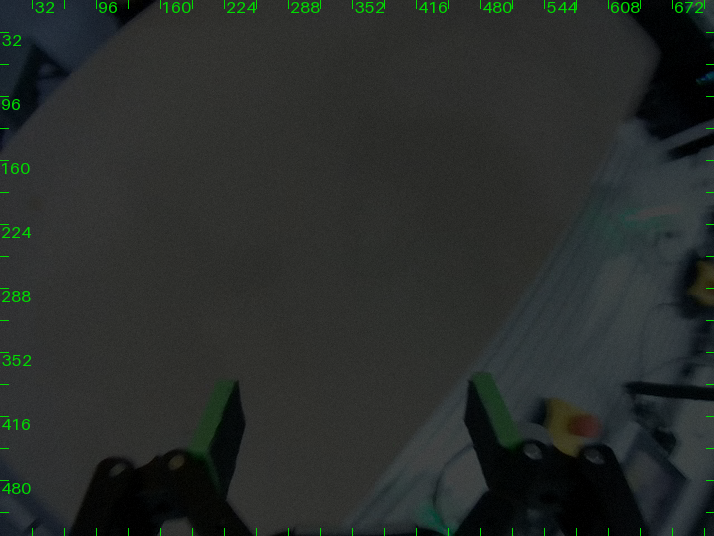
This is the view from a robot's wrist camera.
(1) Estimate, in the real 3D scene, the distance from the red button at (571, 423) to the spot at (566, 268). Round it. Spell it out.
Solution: Twenty-six centimetres
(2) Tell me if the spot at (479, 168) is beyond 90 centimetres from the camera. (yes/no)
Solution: No
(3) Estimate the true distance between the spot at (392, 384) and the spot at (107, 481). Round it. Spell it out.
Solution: Thirty-five centimetres
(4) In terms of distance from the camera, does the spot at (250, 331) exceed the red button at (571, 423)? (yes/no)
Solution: No
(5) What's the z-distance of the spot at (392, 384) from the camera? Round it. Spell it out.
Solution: Forty-one centimetres
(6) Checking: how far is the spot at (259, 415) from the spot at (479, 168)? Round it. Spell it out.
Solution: Thirty-seven centimetres
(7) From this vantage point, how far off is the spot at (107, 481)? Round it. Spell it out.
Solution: Eight centimetres
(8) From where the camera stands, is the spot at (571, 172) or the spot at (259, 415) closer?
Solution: The spot at (259, 415)
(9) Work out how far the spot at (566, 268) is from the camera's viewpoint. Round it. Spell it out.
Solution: Sixty-three centimetres
